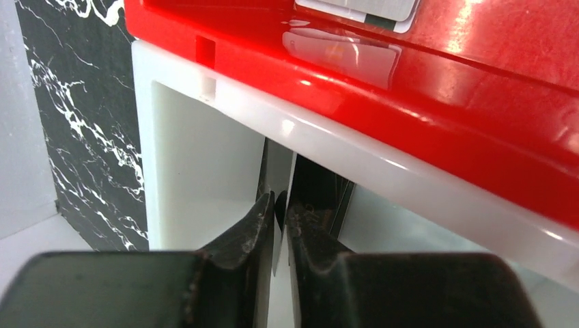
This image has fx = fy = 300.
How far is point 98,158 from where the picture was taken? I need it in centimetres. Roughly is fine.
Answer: Approximately 33 centimetres.
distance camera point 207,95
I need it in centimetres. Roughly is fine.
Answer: The depth is 8 centimetres.
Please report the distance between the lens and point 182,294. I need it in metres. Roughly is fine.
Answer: Close to 0.03 metres.
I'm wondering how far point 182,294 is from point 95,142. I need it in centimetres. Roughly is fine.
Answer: ~35 centimetres
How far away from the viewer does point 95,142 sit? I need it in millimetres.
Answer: Roughly 317 millimetres.
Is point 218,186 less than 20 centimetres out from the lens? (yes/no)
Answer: yes
